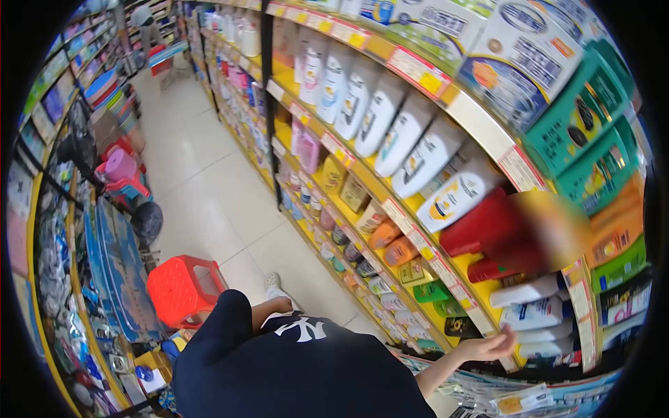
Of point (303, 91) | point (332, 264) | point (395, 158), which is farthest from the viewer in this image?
point (332, 264)

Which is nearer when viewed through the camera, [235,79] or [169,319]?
[169,319]

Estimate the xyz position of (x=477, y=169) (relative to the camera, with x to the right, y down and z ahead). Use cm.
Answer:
(21.6, -6.6, 25.8)

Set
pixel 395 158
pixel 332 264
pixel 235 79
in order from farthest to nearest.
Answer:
1. pixel 332 264
2. pixel 235 79
3. pixel 395 158

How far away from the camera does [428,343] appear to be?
72.3cm

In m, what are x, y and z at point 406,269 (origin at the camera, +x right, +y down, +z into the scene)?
(0.224, 0.168, 0.602)

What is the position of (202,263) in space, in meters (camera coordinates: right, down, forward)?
(-0.750, 0.289, 1.056)

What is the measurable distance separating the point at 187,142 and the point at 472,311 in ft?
7.96

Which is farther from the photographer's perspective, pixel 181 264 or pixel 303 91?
pixel 181 264

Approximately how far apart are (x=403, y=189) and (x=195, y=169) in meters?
1.80

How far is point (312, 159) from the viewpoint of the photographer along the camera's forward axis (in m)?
0.68

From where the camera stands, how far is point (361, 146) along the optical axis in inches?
17.54

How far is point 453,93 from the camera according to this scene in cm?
20.7

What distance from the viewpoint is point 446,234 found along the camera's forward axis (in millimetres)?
403

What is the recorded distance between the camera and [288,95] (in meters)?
0.54

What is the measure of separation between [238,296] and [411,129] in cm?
41.3

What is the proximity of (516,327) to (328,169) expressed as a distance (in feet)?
2.13

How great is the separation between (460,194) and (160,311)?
1.20m

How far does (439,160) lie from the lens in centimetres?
31.2

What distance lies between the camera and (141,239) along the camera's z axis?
3.688 feet

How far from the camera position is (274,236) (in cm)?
139.8

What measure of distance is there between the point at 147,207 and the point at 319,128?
1.63 meters
